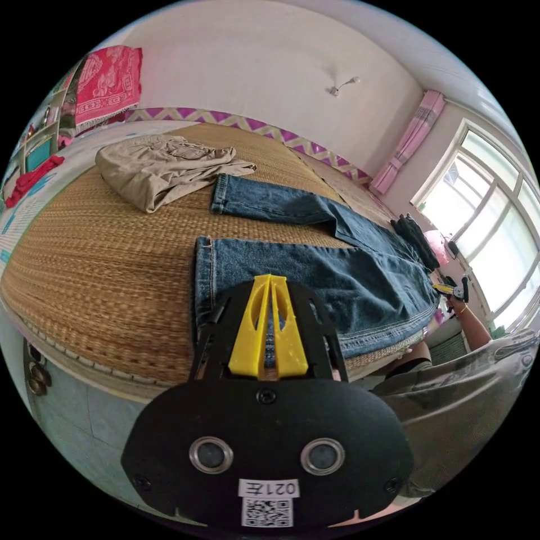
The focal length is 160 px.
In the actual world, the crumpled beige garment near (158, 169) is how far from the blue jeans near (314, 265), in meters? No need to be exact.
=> 0.45 m
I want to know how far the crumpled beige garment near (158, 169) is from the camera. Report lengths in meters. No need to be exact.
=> 0.28 m
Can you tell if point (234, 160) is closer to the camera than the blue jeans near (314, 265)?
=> no
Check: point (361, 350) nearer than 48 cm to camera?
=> yes
